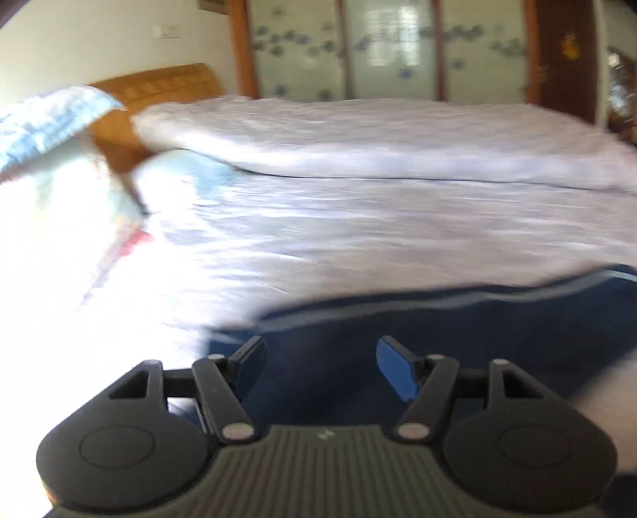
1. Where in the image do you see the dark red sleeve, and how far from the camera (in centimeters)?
I can't see the dark red sleeve here.
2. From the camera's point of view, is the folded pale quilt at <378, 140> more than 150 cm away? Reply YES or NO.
NO.
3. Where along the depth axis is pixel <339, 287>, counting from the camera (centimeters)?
41.2 cm.
